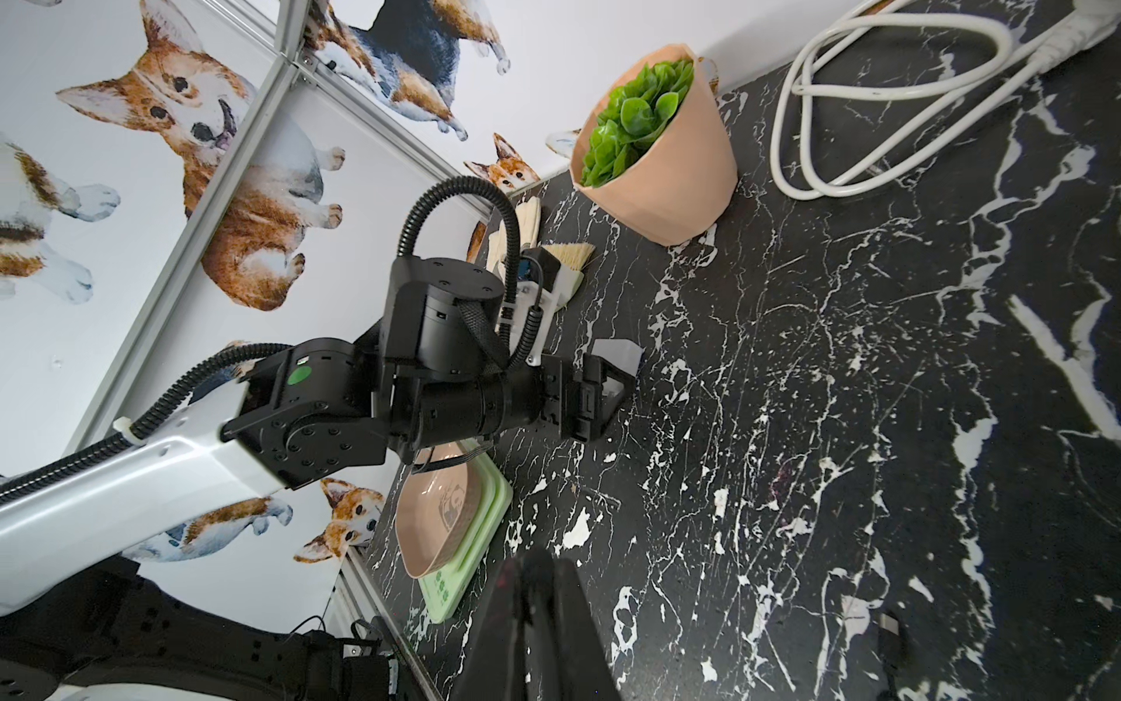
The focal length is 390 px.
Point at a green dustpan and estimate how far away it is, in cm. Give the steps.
Pixel: (441, 585)
Edge pixels: (430, 618), (497, 468)
Span in pixels = √((497 - 430)² + (618 - 468)²) = 164 px
Physical span ≈ 19.1 cm
Depth = focal length × physical span / span in pixels = 390 × 19.1 / 164 = 45.4 cm
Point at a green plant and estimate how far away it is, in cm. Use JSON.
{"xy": [644, 103], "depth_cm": 30.6}
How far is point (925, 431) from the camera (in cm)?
22.9
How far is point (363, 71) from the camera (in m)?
0.67
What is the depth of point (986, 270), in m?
0.23
